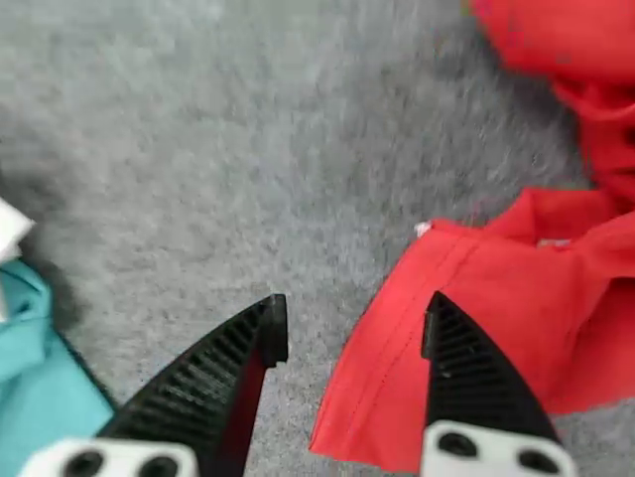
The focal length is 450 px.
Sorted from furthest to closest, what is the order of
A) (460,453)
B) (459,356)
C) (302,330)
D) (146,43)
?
1. (302,330)
2. (146,43)
3. (459,356)
4. (460,453)

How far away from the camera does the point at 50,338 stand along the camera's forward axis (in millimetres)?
165

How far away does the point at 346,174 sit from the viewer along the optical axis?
16.2 centimetres

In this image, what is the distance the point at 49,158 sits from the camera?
15.9cm

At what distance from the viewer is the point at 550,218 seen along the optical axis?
16.2 cm

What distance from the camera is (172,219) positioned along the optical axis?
0.164 meters

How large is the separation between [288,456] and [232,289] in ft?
0.244

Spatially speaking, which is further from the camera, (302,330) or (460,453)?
(302,330)

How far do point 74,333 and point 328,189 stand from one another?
0.361ft

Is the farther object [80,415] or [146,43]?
[80,415]

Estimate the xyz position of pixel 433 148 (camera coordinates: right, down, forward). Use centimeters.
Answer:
(4.5, -3.1, 16.1)

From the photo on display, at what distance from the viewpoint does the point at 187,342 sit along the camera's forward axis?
17.4 centimetres

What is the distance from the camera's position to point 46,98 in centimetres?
15.6

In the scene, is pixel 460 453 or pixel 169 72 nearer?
pixel 460 453

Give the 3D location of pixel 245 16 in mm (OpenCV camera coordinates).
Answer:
(-21, -73, 153)

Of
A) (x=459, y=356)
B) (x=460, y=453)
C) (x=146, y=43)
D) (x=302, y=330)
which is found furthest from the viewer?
(x=302, y=330)

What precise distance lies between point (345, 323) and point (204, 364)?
0.274 feet

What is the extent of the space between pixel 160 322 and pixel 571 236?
155 mm

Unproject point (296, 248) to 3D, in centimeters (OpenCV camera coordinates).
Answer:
(-0.4, 0.5, 16.7)

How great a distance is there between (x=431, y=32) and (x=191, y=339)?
0.140m

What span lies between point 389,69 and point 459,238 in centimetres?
6.3

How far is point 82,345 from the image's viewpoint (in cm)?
17.3

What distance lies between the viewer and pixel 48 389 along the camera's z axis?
0.172m
